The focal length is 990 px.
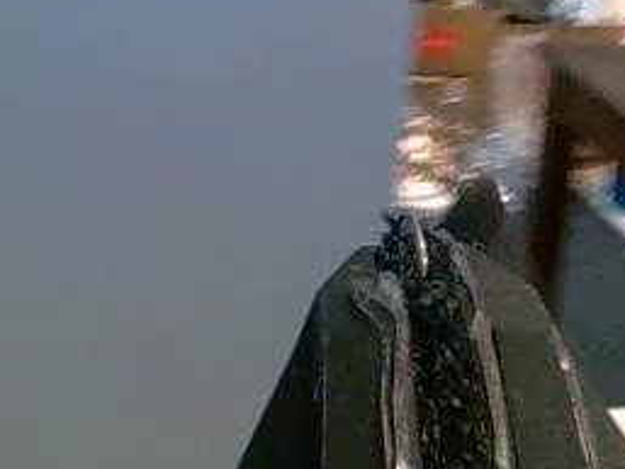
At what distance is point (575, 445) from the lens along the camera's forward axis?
77mm

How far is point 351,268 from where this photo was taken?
0.095 metres

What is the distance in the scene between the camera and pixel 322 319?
0.086 meters

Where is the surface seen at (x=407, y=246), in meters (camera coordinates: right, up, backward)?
(0.010, -0.001, -0.101)

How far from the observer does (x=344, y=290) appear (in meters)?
0.090

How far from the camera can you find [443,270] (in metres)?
0.093

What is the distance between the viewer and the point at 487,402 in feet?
0.257

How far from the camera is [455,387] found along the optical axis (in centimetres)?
8.0

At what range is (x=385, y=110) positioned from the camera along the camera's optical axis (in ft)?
2.499

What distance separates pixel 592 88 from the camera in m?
0.857

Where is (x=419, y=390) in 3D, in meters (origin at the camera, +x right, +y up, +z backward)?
(0.009, -0.012, -0.080)
